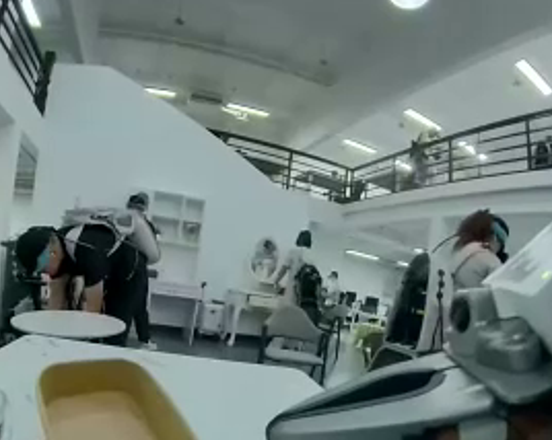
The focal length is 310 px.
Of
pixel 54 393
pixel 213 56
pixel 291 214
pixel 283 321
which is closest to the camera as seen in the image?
pixel 54 393

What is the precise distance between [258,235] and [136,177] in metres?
1.846

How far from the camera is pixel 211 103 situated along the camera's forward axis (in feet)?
26.979

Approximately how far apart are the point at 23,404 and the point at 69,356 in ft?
0.769

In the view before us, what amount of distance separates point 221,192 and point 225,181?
6.40 inches

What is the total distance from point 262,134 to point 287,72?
1859 millimetres

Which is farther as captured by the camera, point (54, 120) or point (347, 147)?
point (347, 147)

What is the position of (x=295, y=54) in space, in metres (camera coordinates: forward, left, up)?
(6.946, -0.566, 3.462)

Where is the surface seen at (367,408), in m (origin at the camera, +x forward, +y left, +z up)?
(0.133, -0.048, -0.081)

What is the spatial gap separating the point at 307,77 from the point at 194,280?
569.4cm

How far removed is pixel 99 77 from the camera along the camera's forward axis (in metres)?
3.923

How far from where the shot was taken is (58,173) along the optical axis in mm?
3416

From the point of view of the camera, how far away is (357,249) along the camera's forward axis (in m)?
7.641

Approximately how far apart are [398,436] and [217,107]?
29.744 ft

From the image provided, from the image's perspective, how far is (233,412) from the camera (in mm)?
422

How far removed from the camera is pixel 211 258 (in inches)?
164.02

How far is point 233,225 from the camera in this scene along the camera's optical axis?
14.486ft

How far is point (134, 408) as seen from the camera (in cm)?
23.9

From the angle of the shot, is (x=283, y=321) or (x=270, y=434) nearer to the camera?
(x=270, y=434)

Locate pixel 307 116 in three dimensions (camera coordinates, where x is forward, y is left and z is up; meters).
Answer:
(8.940, -0.897, 2.721)

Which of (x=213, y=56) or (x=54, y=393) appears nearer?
(x=54, y=393)

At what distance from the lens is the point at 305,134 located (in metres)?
9.003

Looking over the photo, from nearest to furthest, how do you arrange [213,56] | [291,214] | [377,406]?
[377,406] → [291,214] → [213,56]
